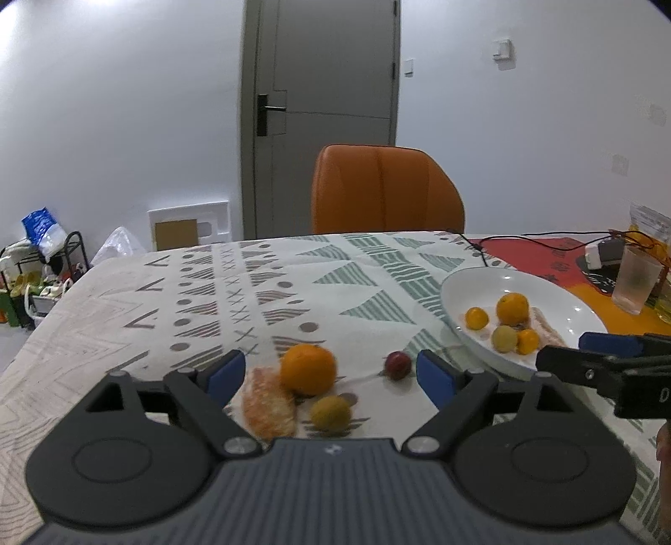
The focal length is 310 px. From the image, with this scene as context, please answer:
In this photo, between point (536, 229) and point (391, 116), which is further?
point (391, 116)

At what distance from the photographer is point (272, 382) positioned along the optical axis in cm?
21.9

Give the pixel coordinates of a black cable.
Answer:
(511,236)

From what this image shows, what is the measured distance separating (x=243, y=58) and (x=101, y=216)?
1.137 meters

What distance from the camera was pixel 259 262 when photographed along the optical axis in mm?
426

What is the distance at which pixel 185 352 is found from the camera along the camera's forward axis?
0.249 m

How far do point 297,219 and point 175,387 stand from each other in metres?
1.693

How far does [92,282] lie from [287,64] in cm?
148.6

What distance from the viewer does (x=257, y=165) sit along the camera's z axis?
1.532 meters

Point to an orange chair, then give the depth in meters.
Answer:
(386, 193), 0.836 meters

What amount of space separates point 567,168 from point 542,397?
3.199ft

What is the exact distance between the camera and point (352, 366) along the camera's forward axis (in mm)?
257

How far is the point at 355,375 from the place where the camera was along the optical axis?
0.815 feet

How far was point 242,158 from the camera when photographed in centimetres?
149.2

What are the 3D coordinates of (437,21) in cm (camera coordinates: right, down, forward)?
(50.7, -125.3, 105.3)

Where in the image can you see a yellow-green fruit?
[330, 413]

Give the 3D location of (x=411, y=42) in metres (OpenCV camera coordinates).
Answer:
(0.432, -1.300, 1.305)

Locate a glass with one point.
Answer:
[635,283]

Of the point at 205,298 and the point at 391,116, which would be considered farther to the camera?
the point at 391,116

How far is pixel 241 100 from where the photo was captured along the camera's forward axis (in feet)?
4.429

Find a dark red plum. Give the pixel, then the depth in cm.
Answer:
[397, 365], 23.8 cm

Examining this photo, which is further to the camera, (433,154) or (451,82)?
(433,154)
